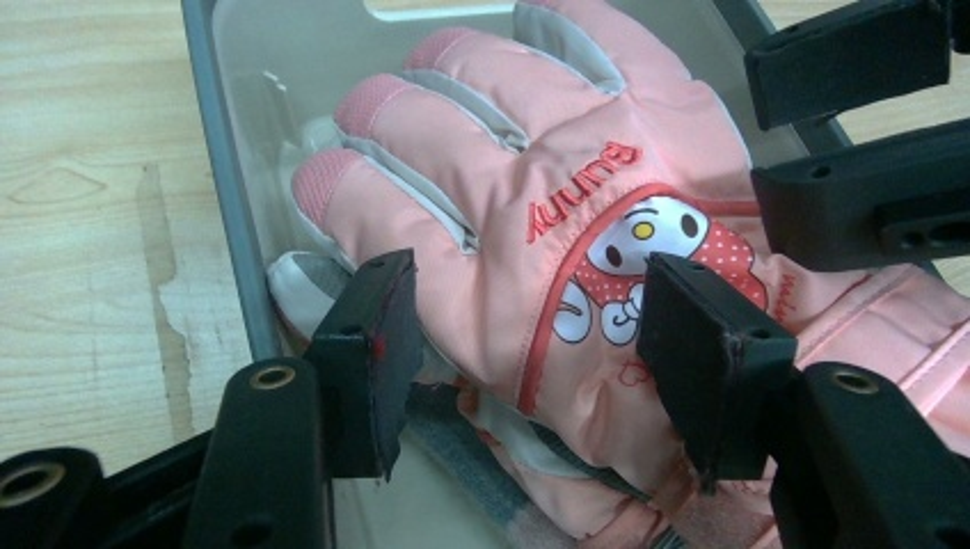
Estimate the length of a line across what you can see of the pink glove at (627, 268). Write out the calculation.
True size ≈ 7.4 cm
Endpoints: (512, 405), (738, 138)
Size in the image = √((738 - 512)² + (405 - 138)²) = 350 px
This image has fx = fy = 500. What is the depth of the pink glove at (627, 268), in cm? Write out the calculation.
Distance = focal length × true size / size in the image = 500 × 7.4 / 350 = 10.6 cm
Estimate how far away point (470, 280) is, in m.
0.094
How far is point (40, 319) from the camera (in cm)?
16.6
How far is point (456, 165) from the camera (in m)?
0.102
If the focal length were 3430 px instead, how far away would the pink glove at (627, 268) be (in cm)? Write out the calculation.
Distance = focal length × true size / size in the image = 3430 × 7.4 / 350 = 72.5 cm
